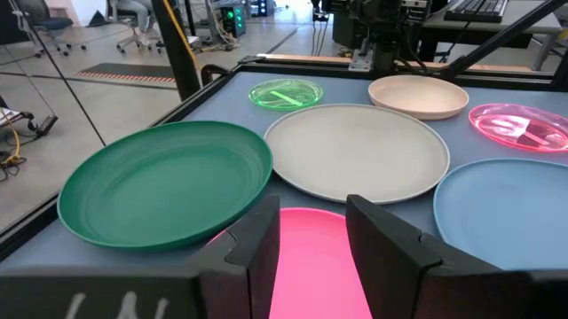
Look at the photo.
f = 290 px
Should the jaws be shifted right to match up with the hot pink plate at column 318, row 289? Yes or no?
Yes.
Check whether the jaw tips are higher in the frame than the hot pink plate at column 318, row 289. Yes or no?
Yes.
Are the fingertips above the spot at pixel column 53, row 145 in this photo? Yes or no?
No.
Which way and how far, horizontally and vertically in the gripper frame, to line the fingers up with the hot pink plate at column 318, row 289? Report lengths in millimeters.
17 mm to the right; 132 mm down.
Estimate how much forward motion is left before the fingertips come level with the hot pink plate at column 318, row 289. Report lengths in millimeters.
Roughly 99 mm.
